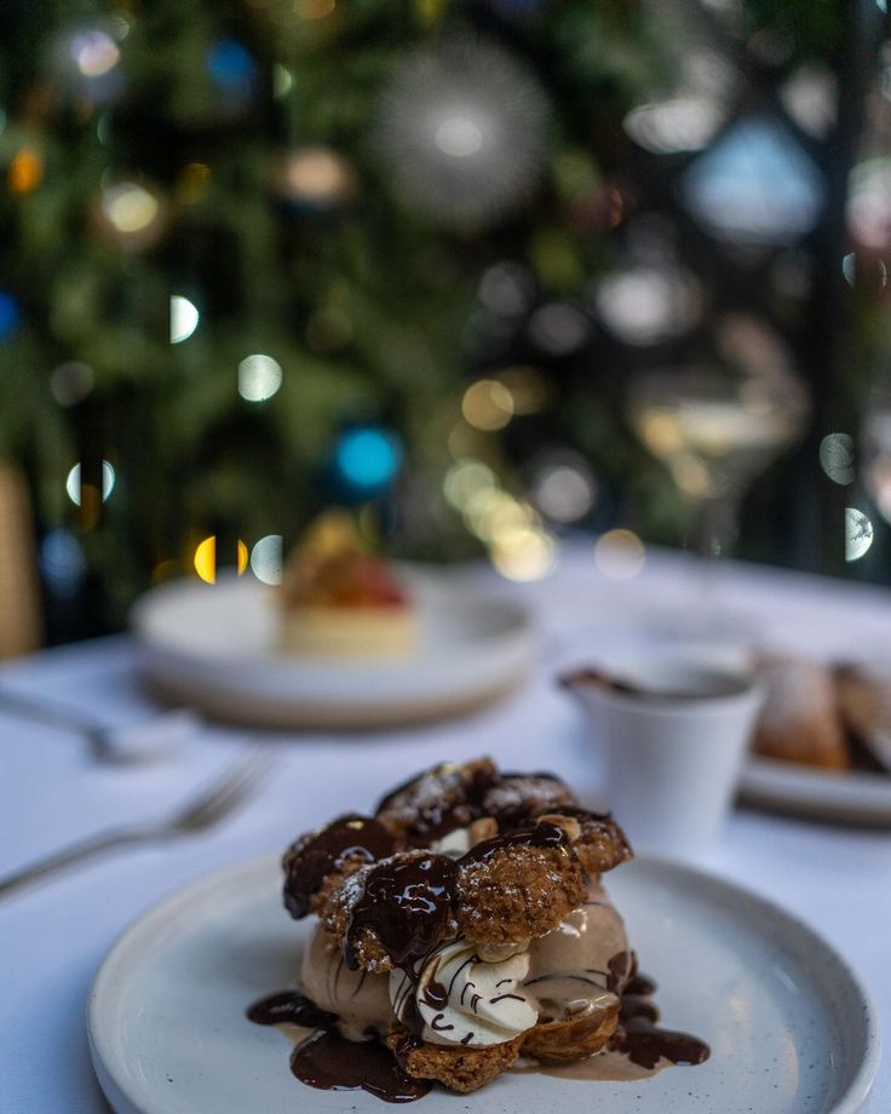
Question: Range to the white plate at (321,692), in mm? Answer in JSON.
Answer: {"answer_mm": 943}

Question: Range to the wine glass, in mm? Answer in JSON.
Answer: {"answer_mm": 1194}

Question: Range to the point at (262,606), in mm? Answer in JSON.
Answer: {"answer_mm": 1143}

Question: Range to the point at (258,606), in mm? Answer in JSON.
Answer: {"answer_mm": 1142}

